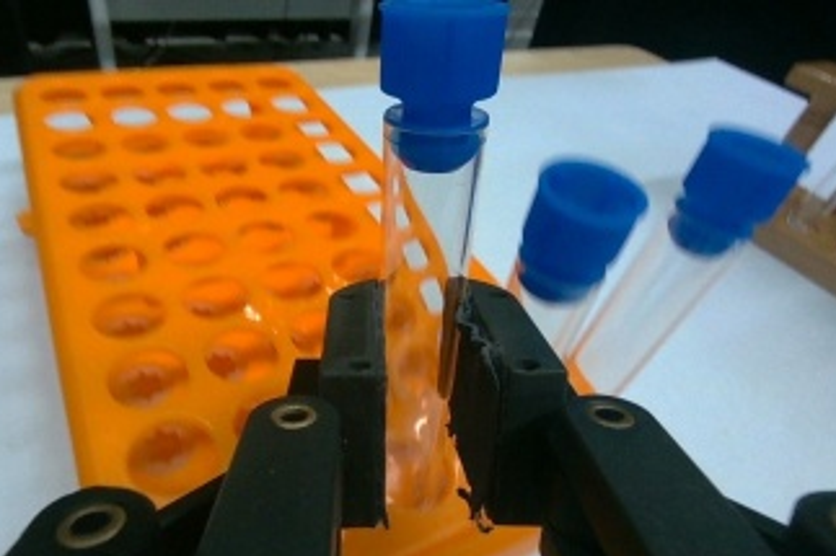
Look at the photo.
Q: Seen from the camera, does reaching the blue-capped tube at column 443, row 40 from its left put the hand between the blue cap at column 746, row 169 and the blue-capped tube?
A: No
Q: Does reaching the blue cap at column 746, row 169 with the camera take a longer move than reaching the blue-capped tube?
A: Yes
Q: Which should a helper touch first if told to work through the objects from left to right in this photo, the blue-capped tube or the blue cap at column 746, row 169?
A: The blue-capped tube
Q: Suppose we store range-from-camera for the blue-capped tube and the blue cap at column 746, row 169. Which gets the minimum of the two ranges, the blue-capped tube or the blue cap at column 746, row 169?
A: The blue-capped tube
